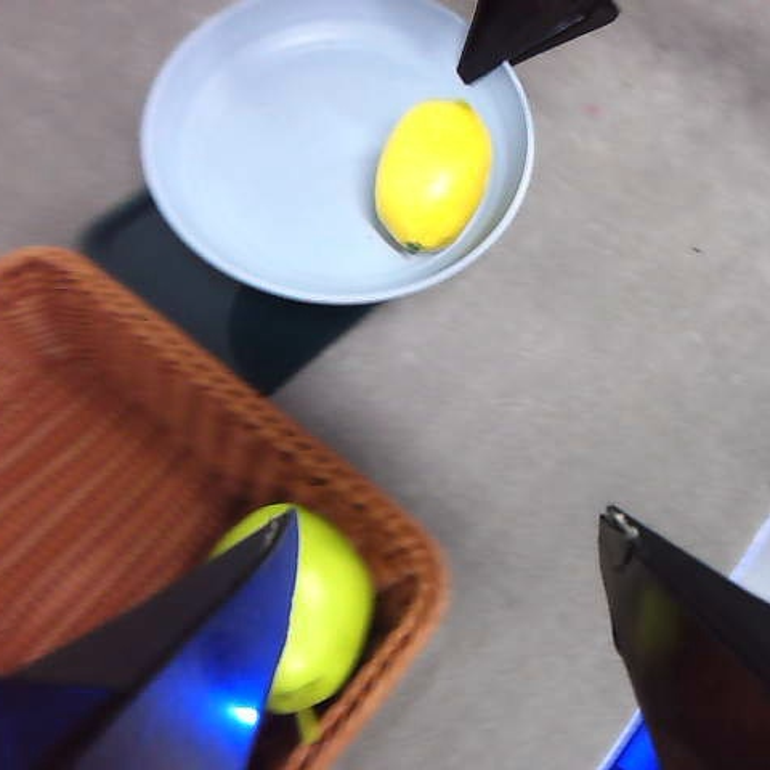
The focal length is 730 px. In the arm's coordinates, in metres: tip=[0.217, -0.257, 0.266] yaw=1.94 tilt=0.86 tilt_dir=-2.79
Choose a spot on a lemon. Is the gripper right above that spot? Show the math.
Lemon: at (437, 153)
Where the gripper would land: (443, 693)
Error right in the image ≈ -0.005 m
Error up in the image ≈ 0.286 m
Image right, in the arm's axes = (cos(yaw), sin(yaw)) = (cos(1.94), sin(1.94)) = (-0.361, 0.933)
Image up, in the arm's axes = (-sin(yaw), cos(yaw)) = (-0.933, -0.361)
Move = error right × image right + error up × image up = -0.005 × (-0.361, 0.933) + 0.286 × (-0.933, -0.361) = (-0.265, -0.108) m
Goal = tip + move = (0.217, -0.257) + (-0.265, -0.108) = (-0.048, -0.365) m
Length of the move = √((-0.265)² + (-0.108)²) = 0.286 m
Lined up (within 0.02 m)? 0.286 ≥ 0.02, so no
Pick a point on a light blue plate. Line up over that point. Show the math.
Light blue plate: at (273, 108)
Where the gripper would land: (443, 693)
Error right in the image ≈ -0.117 m
Error up in the image ≈ 0.366 m
Image right, in the arm's axes = (cos(yaw), sin(yaw)) = (cos(1.94), sin(1.94)) = (-0.361, 0.933)
Image up, in the arm's axes = (-sin(yaw), cos(yaw)) = (-0.933, -0.361)
Move = error right × image right + error up × image up = -0.117 × (-0.361, 0.933) + 0.366 × (-0.933, -0.361) = (-0.299, -0.241) m
Goal = tip + move = (0.217, -0.257) + (-0.299, -0.241) = (-0.082, -0.498) m
Length of the move = √((-0.299)² + (-0.241)²) = 0.384 m
Lined up already (within 0.02 m)? 0.384 ≥ 0.02, so no
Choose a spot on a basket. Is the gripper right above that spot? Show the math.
Basket: at (98, 449)
Where the gripper would land: (443, 693)
Error right in the image ≈ -0.186 m
Error up in the image ≈ 0.120 m
Image right, in the arm's axes = (cos(yaw), sin(yaw)) = (cos(1.94), sin(1.94)) = (-0.361, 0.933)
Image up, in the arm's axes = (-sin(yaw), cos(yaw)) = (-0.933, -0.361)
Move = error right × image right + error up × image up = -0.186 × (-0.361, 0.933) + 0.120 × (-0.933, -0.361) = (-0.045, -0.217) m
Goal = tip + move = (0.217, -0.257) + (-0.045, -0.217) = (0.172, -0.474) m
Length of the move = √((-0.045)² + (-0.217)²) = 0.222 m
Lined up (within 0.02 m)? 0.222 ≥ 0.02, so no
